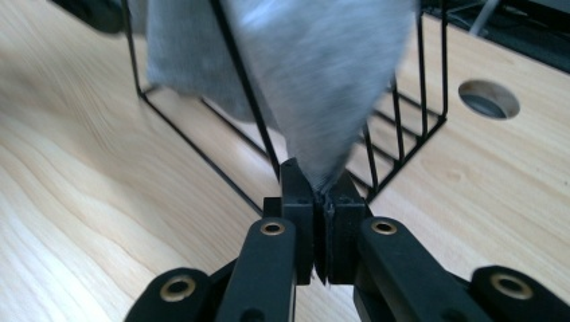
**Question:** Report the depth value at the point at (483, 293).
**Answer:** 5.3 centimeters

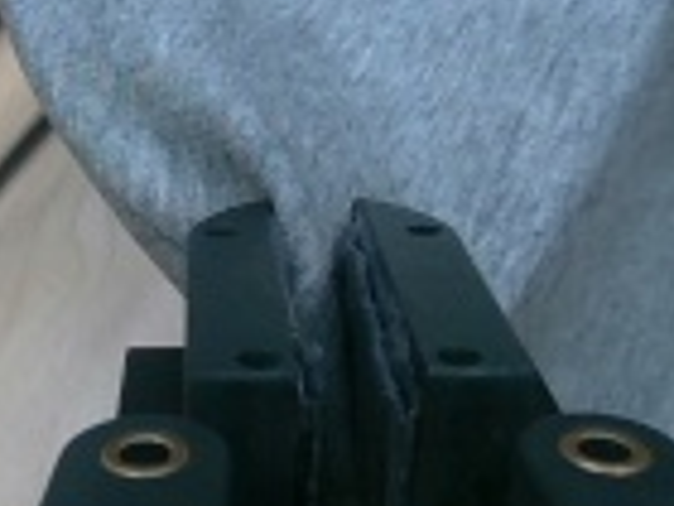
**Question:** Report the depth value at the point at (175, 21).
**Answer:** 11.5 centimeters

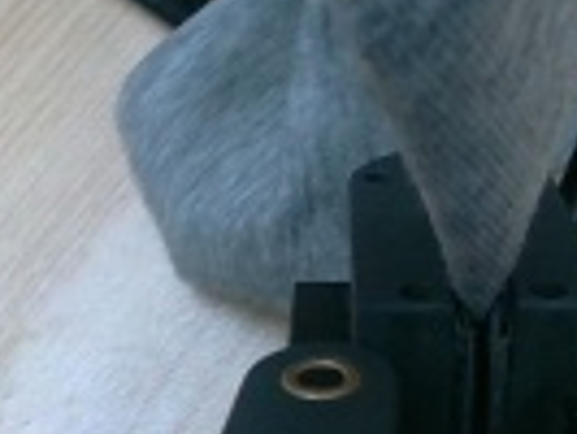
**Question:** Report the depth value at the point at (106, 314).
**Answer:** 12.9 centimeters

